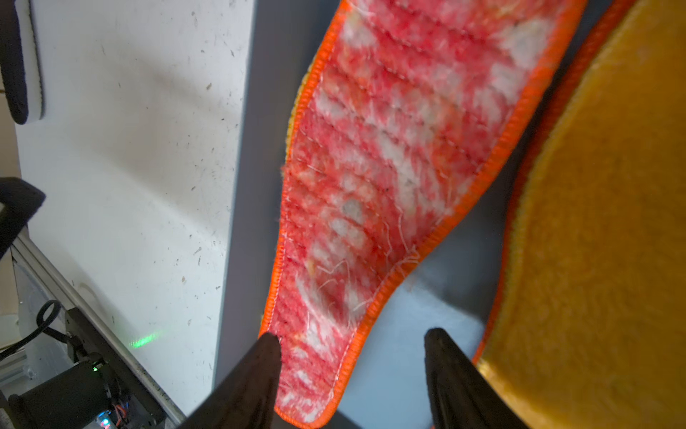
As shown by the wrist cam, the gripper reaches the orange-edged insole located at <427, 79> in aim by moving up.
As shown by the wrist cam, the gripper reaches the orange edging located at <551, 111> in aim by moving up.
